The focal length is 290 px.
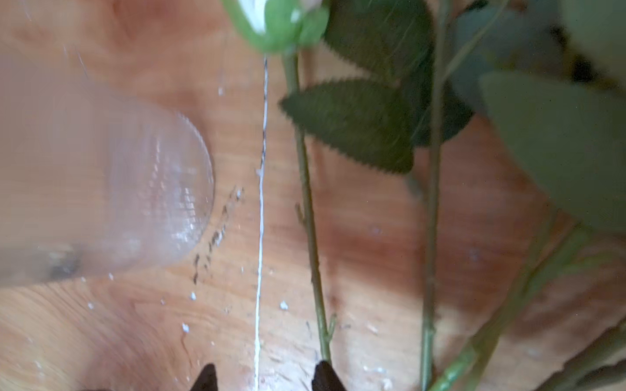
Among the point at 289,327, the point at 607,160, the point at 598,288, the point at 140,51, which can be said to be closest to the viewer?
the point at 607,160

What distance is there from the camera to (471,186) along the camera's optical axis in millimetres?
127

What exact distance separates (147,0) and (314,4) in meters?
0.12

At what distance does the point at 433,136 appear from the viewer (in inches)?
4.99

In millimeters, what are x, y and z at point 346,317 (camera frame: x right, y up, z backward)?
(14, -53, -136)

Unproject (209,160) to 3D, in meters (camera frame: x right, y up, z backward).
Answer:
(-0.057, 0.018, -0.155)

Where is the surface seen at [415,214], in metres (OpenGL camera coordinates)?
(0.042, -0.008, -0.131)

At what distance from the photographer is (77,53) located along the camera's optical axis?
0.610ft

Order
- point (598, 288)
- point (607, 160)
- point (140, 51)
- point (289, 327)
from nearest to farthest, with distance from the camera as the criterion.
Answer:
point (607, 160) < point (598, 288) < point (289, 327) < point (140, 51)

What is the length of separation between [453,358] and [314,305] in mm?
59

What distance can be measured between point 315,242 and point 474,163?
0.231ft

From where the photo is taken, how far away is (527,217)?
12.2 cm

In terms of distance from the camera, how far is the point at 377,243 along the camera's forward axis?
0.13m

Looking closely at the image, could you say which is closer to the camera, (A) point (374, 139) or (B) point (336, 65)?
(A) point (374, 139)

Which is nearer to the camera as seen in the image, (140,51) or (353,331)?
(353,331)

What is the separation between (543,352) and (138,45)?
24.3 centimetres

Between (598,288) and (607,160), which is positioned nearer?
(607,160)

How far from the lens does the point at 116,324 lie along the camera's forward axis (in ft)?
0.56

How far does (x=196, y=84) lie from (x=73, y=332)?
182 mm

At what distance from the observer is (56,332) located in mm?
183

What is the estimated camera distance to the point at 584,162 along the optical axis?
3.82 inches

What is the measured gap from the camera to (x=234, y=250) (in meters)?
0.15

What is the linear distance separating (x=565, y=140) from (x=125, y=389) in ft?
0.79
